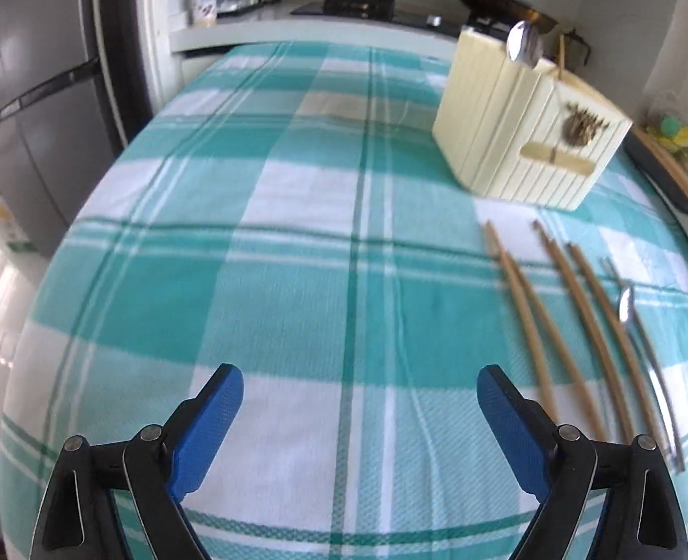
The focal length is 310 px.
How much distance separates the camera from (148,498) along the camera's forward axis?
0.045m

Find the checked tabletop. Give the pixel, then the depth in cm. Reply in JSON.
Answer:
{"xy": [311, 251], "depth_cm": 19.5}

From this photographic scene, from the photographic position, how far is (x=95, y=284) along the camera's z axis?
16.4cm

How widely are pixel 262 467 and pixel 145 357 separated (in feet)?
0.286

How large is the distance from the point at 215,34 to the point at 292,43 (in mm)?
170

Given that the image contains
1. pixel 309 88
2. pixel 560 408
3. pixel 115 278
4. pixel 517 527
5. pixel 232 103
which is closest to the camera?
pixel 517 527

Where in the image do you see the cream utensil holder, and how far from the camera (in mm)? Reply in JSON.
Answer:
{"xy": [527, 136], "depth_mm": 191}

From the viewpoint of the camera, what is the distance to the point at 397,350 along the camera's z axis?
16.3cm

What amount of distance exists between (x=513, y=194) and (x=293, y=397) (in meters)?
0.244

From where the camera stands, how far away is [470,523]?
0.109 meters

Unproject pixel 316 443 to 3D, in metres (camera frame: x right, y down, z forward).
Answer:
(-0.014, 0.076, 0.132)

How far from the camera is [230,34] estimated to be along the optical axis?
0.453 metres

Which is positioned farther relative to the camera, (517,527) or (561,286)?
(561,286)

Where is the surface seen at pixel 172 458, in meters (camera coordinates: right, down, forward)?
(-0.045, 0.046, 0.061)

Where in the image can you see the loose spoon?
(643, 352)

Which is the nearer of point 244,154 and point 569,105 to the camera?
point 569,105

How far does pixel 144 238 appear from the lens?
0.189 m

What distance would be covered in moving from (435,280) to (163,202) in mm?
211

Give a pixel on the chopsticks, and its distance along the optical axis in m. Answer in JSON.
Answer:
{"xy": [555, 337], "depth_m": 0.171}

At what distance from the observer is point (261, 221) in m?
0.205

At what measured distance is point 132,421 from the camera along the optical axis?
122mm
